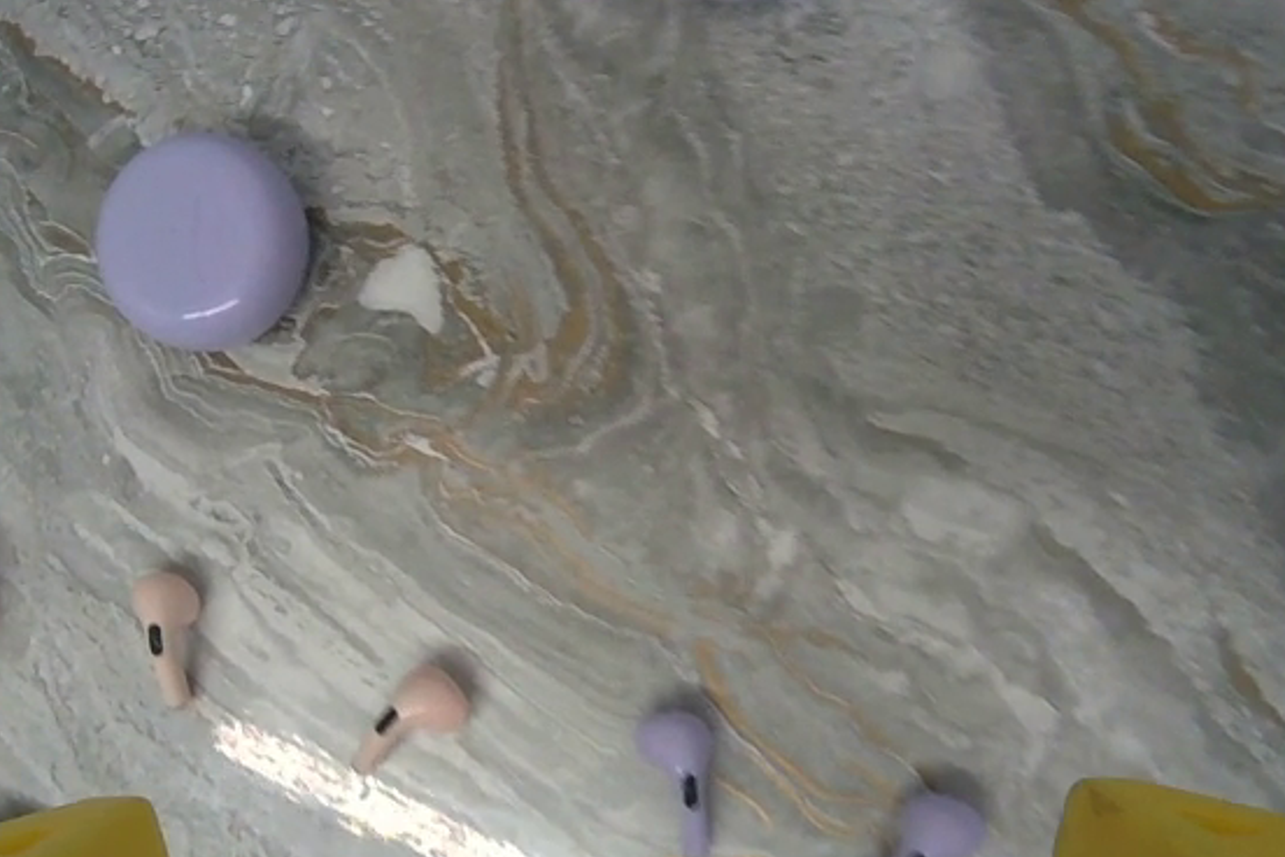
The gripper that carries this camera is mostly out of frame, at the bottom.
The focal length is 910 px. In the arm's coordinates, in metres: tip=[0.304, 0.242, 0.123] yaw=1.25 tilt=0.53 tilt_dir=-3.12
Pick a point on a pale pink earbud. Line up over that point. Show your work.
Pale pink earbud: pixel (429, 702)
Going straight down, the gripper lands at: (705, 673)
Offset right in the picture ≈ -0.060 m
Offset up in the picture ≈ -0.005 m
Picture right, in the arm's axes = (cos(yaw), sin(yaw)) = (cos(1.25), sin(1.25)) = (0.315, 0.949)
Picture up, in the arm's axes = (-sin(yaw), cos(yaw)) = (-0.949, 0.315)
Move = offset right × picture right + offset up × picture up = -0.060 × (0.315, 0.949) + (-0.005) × (-0.949, 0.315) = (-0.014, -0.059) m
New position = tip + move = (0.304, 0.242) + (-0.014, -0.059) = (0.290, 0.183) m
Distance to move = √((-0.014)² + (-0.059)²) = 0.061 m
Lined up to begin with (within 0.02 m)? 0.061 ≥ 0.02, so no
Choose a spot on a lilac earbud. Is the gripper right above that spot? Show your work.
Lilac earbud: pixel (678, 741)
Going straight down, the gripper lands at: (705, 673)
Offset right in the picture ≈ -0.005 m
Offset up in the picture ≈ -0.013 m
Picture right, in the arm's axes = (cos(yaw), sin(yaw)) = (cos(1.25), sin(1.25)) = (0.315, 0.949)
Picture up, in the arm's axes = (-sin(yaw), cos(yaw)) = (-0.949, 0.315)
Move = offset right × picture right + offset up × picture up = -0.005 × (0.315, 0.949) + (-0.013) × (-0.949, 0.315) = (0.011, -0.009) m
New position = tip + move = (0.304, 0.242) + (0.011, -0.009) = (0.315, 0.233) m
Distance to move = √(0.011² + (-0.009)²) = 0.014 m
Lined up (within 0.02 m)? 0.014 < 0.02, so yes
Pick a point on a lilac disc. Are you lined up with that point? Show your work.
Lilac disc: pixel (203, 231)
Going straight down, the gripper lands at: (705, 673)
Offset right in the picture ≈ -0.106 m
Offset up in the picture ≈ 0.100 m
Picture right, in the arm's axes = (cos(yaw), sin(yaw)) = (cos(1.25), sin(1.25)) = (0.315, 0.949)
Picture up, in the arm's axes = (-sin(yaw), cos(yaw)) = (-0.949, 0.315)
Move = offset right × picture right + offset up × picture up = -0.106 × (0.315, 0.949) + 0.100 × (-0.949, 0.315) = (-0.128, -0.069) m
New position = tip + move = (0.304, 0.242) + (-0.128, -0.069) = (0.176, 0.173) m
Distance to move = √((-0.128)² + (-0.069)²) = 0.145 m
Lined up (within 0.02 m)? 0.145 ≥ 0.02, so no
